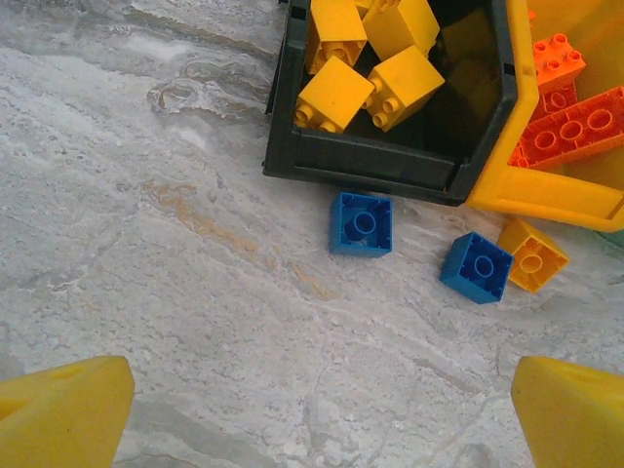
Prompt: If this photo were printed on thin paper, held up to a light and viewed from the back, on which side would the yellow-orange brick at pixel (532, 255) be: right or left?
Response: left

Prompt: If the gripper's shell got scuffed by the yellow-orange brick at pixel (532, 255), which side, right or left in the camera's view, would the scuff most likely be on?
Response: right

